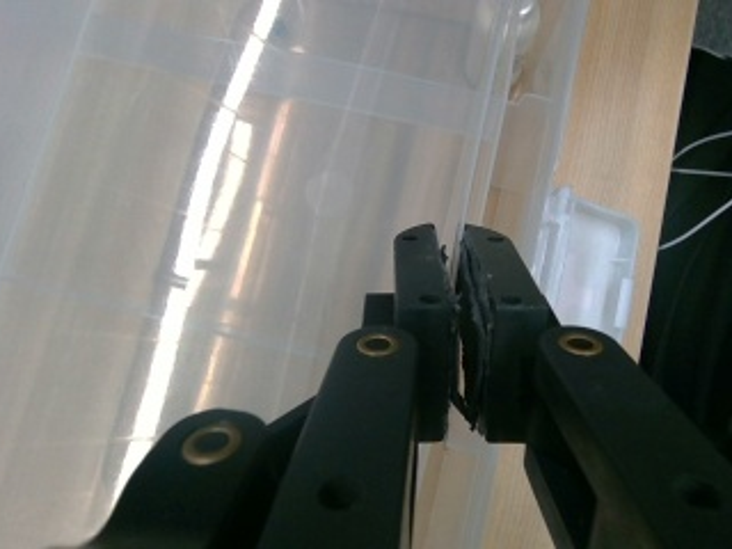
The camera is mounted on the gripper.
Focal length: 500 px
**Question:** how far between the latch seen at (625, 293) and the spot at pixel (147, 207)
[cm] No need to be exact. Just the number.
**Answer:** 20

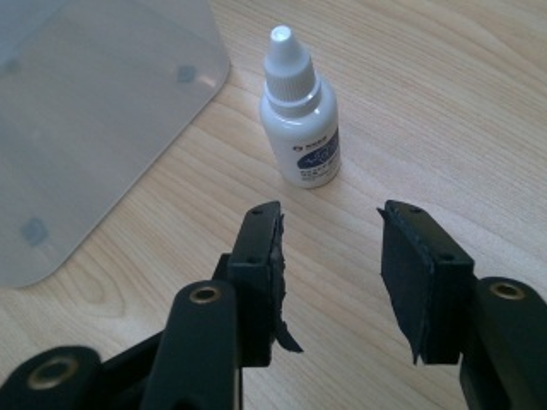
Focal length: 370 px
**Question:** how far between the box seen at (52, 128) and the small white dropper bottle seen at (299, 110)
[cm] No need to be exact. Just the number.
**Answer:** 9

